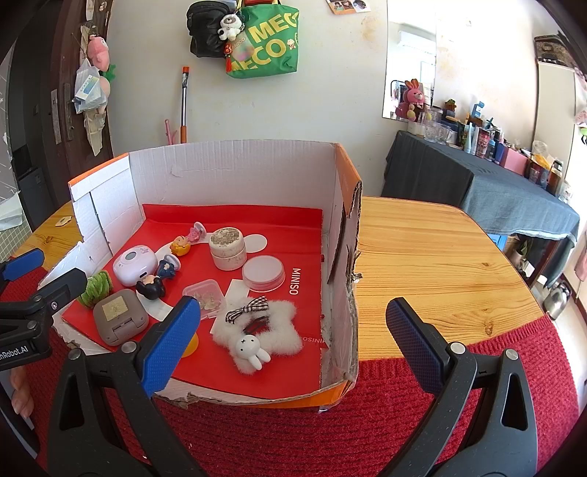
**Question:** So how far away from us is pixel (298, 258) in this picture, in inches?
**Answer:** I'd estimate 8.3 inches.

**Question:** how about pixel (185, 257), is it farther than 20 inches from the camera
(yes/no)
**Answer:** no

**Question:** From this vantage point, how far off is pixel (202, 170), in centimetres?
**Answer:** About 22.7 centimetres from the camera.

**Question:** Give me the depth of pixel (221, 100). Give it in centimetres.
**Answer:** 88.9 centimetres.

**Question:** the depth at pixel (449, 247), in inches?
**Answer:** Pixel (449, 247) sits about 9.3 inches away.

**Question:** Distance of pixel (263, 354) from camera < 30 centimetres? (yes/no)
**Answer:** yes

